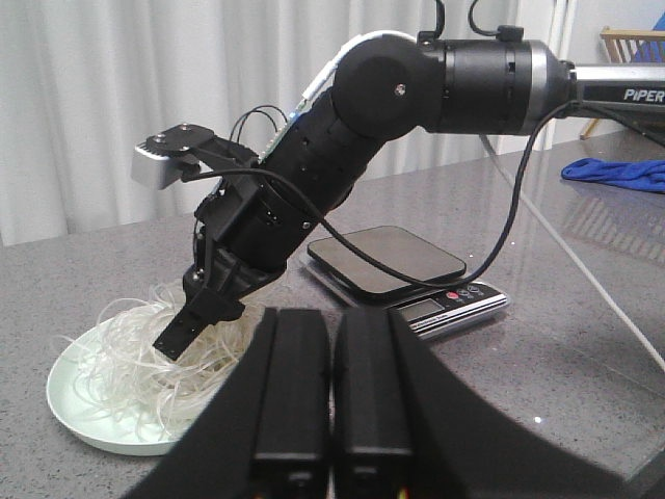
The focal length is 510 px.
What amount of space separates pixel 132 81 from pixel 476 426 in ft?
2.370

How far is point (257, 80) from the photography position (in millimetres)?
815

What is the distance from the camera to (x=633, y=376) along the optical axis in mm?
430

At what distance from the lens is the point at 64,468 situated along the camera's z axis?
33.3 centimetres

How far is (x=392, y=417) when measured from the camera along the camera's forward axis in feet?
0.268

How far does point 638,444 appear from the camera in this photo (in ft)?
1.181

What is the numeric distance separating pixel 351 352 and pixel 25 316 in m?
0.510

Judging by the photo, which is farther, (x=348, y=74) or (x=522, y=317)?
(x=522, y=317)

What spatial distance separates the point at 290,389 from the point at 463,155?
1.109m

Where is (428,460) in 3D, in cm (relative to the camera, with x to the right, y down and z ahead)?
(1.3, 3.2, 7.0)

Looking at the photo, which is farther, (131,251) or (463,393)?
(131,251)

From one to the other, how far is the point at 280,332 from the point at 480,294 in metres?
0.443

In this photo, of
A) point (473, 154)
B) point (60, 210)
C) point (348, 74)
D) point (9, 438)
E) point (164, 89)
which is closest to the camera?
point (348, 74)

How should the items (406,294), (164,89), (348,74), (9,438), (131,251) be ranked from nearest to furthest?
(348,74) → (9,438) → (406,294) → (131,251) → (164,89)

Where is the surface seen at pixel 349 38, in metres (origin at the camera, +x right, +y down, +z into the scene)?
(0.027, -0.315, 0.861)

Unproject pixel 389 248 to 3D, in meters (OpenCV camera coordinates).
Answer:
(0.063, 0.025, 0.576)

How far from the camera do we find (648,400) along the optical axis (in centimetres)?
40.3

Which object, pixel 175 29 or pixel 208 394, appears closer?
pixel 208 394

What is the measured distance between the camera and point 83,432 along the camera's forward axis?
1.103ft

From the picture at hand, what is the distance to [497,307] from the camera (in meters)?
0.493

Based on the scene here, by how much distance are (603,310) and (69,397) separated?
499 millimetres

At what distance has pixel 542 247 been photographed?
2.227ft

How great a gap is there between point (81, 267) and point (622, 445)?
1.855ft
